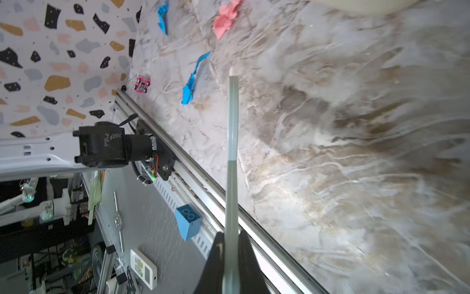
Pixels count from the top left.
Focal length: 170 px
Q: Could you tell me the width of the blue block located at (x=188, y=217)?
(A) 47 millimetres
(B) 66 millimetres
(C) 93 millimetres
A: A
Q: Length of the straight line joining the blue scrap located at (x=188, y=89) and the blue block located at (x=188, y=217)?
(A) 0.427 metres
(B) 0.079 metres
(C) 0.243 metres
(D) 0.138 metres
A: C
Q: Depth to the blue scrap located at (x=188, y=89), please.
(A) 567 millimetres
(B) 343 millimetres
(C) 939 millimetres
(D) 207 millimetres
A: B
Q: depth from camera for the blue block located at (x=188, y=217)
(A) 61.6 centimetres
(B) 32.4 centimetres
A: B
